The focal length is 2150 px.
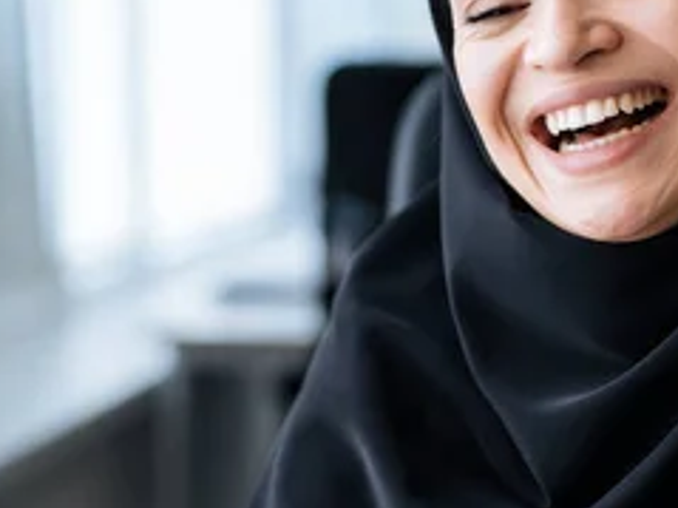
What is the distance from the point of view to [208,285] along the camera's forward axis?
3.56 meters

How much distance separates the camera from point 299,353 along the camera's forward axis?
105 inches

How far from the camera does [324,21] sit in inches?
192

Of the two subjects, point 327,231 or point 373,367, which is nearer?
point 373,367

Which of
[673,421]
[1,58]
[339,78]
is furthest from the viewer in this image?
[1,58]

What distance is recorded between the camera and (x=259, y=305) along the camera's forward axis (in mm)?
2941

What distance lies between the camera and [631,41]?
1296 millimetres

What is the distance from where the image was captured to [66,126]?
3236 millimetres

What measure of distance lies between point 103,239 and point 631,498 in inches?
88.8

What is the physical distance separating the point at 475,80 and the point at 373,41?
154 inches

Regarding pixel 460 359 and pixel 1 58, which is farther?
pixel 1 58

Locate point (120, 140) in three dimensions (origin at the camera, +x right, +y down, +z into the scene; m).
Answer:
(-0.35, -0.18, 3.45)

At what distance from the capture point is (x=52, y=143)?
3064mm

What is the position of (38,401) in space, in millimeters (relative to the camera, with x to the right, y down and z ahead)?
(-364, 179, 2611)

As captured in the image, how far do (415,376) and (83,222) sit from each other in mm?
2027

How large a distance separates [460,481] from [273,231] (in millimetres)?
3000

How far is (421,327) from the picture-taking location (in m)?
1.43

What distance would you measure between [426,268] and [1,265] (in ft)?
5.17

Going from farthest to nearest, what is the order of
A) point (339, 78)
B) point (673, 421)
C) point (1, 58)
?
point (1, 58) → point (339, 78) → point (673, 421)

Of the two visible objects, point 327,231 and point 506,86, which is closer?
point 506,86

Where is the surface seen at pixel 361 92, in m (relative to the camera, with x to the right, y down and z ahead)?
(0.03, -0.18, 2.42)

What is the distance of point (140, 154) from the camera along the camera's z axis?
11.5 ft

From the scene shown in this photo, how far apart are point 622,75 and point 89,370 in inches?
64.0
